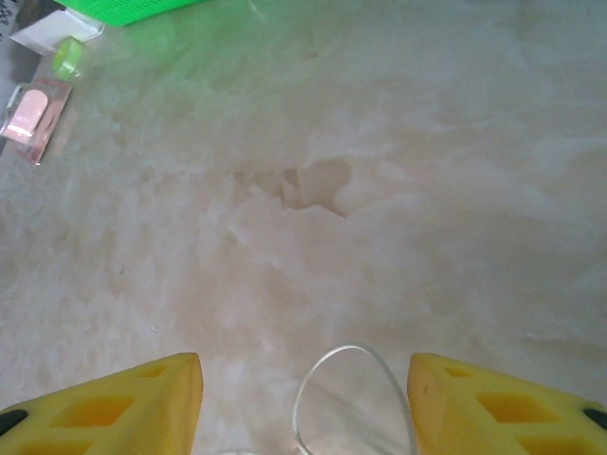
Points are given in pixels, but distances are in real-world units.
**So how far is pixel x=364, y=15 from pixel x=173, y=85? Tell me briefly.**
The distance separating pixel x=364, y=15 and pixel x=173, y=85 is roughly 6.2 inches.

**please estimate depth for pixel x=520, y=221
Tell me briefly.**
The z-distance from the camera to pixel x=520, y=221 is 4.9 inches.

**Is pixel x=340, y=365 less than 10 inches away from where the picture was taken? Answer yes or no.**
yes

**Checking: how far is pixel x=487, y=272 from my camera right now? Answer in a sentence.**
In this image, the depth of pixel x=487, y=272 is roughly 4.9 inches.

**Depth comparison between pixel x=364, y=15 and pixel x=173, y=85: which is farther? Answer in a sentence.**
Looking at pixel x=364, y=15 and pixel x=173, y=85, the one further back is pixel x=173, y=85.

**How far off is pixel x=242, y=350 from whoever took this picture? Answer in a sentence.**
From the look of it, pixel x=242, y=350 is 6.9 inches from the camera.

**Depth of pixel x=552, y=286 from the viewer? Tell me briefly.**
The distance between the lens and pixel x=552, y=286 is 4.5 inches.

